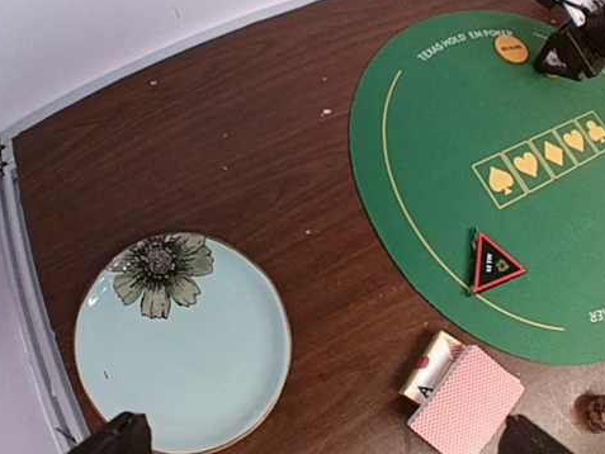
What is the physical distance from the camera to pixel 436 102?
460 mm

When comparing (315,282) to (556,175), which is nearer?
(315,282)

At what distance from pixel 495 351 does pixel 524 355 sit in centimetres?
3.1

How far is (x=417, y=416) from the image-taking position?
310 millimetres

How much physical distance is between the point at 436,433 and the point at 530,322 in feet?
0.49

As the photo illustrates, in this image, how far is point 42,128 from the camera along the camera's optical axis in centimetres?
45.9

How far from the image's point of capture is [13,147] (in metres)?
0.45

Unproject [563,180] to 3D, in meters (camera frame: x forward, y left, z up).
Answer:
(0.423, -0.298, 0.053)

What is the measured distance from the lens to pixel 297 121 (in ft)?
1.49

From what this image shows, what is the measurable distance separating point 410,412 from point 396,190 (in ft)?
0.70

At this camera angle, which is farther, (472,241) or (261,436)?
(472,241)

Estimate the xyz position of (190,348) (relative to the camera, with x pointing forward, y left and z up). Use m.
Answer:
(0.359, 0.099, -0.107)

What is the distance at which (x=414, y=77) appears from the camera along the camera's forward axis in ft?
1.55

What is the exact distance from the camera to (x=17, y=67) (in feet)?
1.35

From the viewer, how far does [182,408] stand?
1.104 ft

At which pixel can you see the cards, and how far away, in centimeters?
(464,405), 31.2 centimeters

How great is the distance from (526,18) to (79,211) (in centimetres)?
65.3

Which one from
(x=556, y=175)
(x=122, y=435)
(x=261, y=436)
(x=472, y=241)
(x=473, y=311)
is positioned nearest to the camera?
(x=122, y=435)
